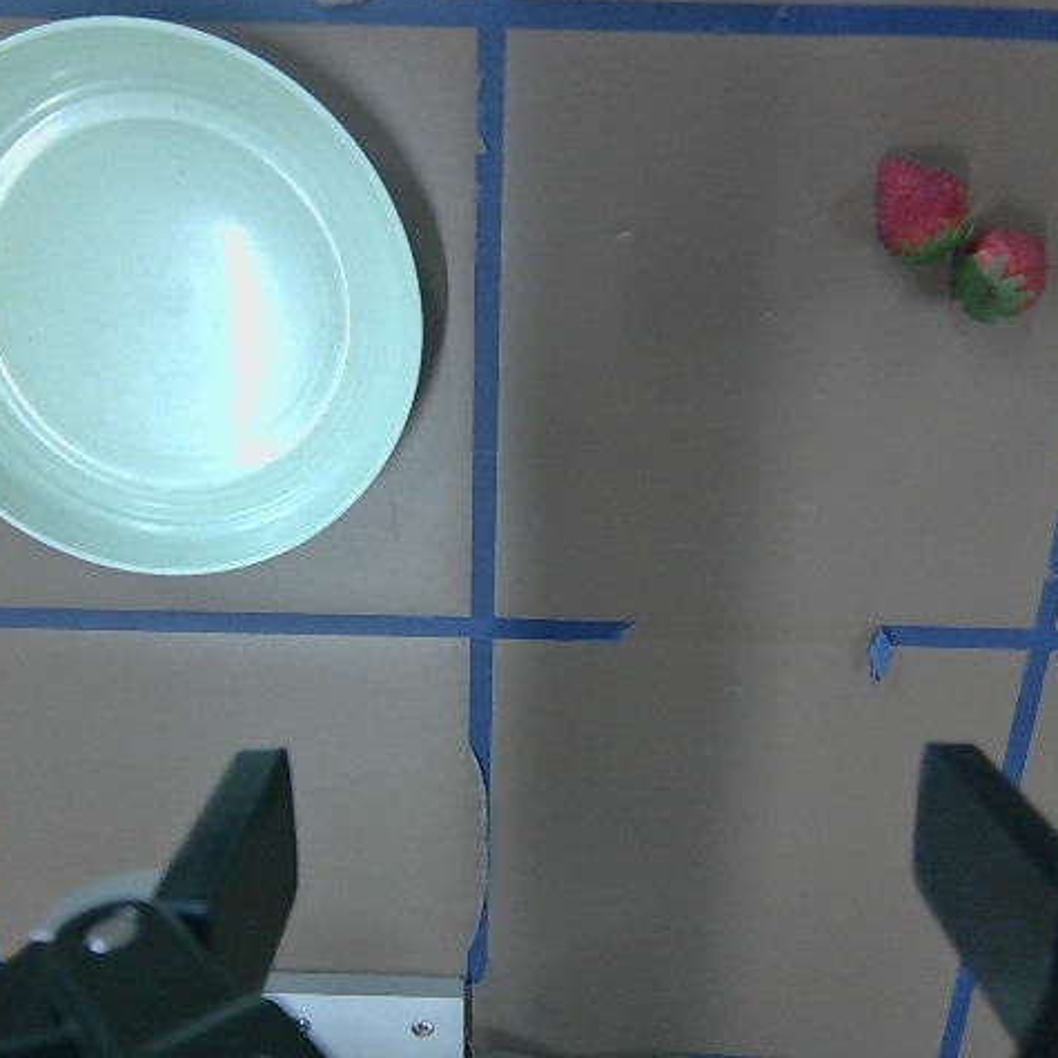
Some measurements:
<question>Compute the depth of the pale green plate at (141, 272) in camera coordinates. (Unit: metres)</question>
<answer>about 0.387 m</answer>
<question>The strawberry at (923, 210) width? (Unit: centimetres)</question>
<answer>about 3.0 cm</answer>
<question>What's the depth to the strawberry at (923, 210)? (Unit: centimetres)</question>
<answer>about 35.8 cm</answer>
